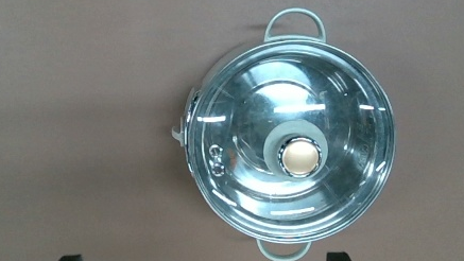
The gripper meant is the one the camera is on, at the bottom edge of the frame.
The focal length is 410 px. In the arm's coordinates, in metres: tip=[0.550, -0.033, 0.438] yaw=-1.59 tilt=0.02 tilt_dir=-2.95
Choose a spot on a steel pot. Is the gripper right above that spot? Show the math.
Steel pot: at (289, 146)
Spot straight below the gripper: (220, 125)
Gap right in the image ≈ 0.069 m
Gap up in the image ≈ -0.010 m
Image right, in the arm's axes = (cos(yaw), sin(yaw)) = (cos(-1.59), sin(-1.59)) = (-0.019, -1.000)
Image up, in the arm's axes = (-sin(yaw), cos(yaw)) = (1.000, -0.019)
Move = gap right * image right + gap up * image up = 0.069 * (-0.019, -1.000) + (-0.010) * (1.000, -0.019) = (-0.011, -0.069) m
Target = tip + move = (0.550, -0.033) + (-0.011, -0.069) = (0.539, -0.102) m
Distance to move = sqrt((-0.011)^2 + (-0.069)^2) = 0.070 m
Lined up (within 0.02 m)? 0.070 >= 0.02, so no
